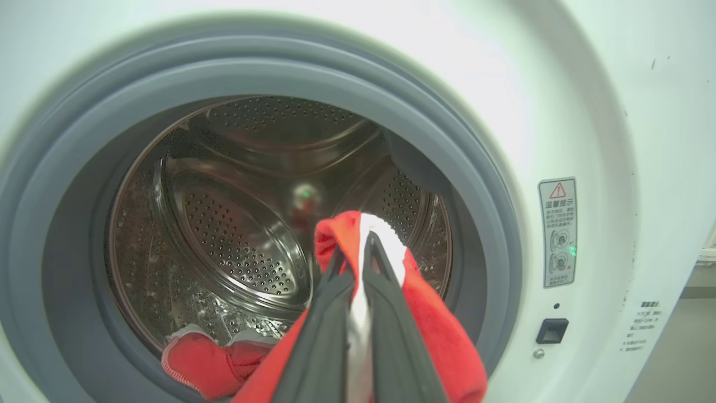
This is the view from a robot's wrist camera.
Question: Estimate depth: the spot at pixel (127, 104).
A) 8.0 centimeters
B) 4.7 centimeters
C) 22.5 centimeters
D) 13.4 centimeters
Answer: D

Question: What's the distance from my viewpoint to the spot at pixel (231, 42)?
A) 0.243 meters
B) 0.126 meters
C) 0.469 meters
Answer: B

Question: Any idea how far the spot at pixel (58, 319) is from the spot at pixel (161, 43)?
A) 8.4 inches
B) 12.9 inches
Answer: A

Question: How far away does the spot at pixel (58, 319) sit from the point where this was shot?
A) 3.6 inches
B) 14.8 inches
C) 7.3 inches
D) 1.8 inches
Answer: C

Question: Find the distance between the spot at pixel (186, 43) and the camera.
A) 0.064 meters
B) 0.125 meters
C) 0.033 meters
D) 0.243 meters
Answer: B

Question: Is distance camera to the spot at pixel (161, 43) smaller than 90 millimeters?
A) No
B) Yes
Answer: A

